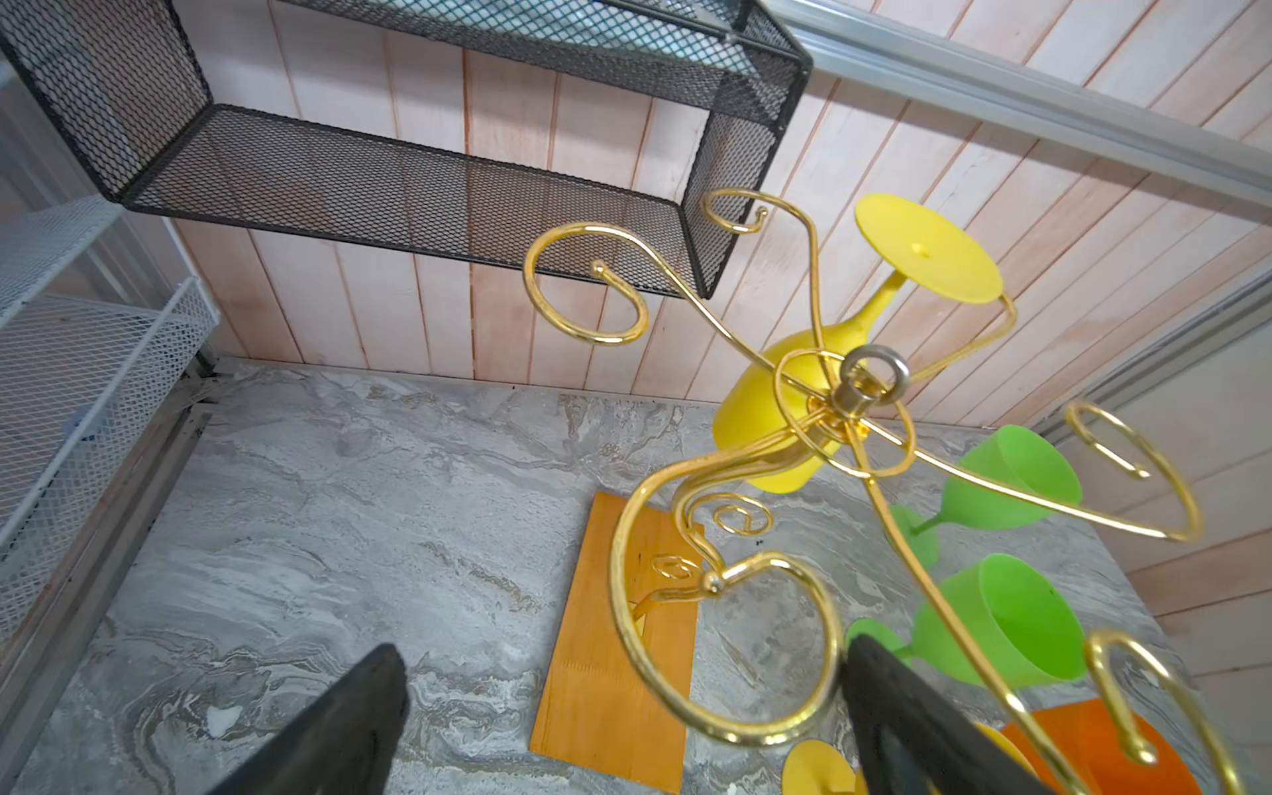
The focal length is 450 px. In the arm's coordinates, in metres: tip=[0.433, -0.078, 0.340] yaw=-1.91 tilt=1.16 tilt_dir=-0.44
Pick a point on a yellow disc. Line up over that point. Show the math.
Yellow disc: pixel (925, 246)
Where the gripper would land: (531, 757)
Gap right in the image ≈ 0.128 m
Gap up in the image ≈ 0.151 m
Image right, in the arm's axes = (cos(yaw), sin(yaw)) = (cos(-1.91), sin(-1.91)) = (-0.333, -0.943)
Image up, in the arm's axes = (-sin(yaw), cos(yaw)) = (0.943, -0.333)
Move = gap right × image right + gap up × image up = 0.128 × (-0.333, -0.943) + 0.151 × (0.943, -0.333) = (0.100, -0.171) m
Goal = tip + move = (0.433, -0.078) + (0.100, -0.171) = (0.533, -0.249) m
Distance to move = √(0.100² + (-0.171)²) = 0.198 m
Already lined up (within 0.02 m)? 0.198 ≥ 0.02, so no
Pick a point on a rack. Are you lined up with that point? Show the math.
Rack: pixel (179, 156)
Where the gripper would land: (531, 757)
Gap right in the image ≈ -0.245 m
Gap up in the image ≈ 0.242 m
Image right, in the arm's axes = (cos(yaw), sin(yaw)) = (cos(-1.91), sin(-1.91)) = (-0.333, -0.943)
Image up, in the arm's axes = (-sin(yaw), cos(yaw)) = (0.943, -0.333)
Move = gap right × image right + gap up × image up = -0.245 × (-0.333, -0.943) + 0.242 × (0.943, -0.333) = (0.310, 0.150) m
Goal = tip + move = (0.433, -0.078) + (0.310, 0.150) = (0.743, 0.072) m
Distance to move = √(0.310² + 0.150²) = 0.344 m
Lined up (within 0.02 m)? 0.344 ≥ 0.02, so no
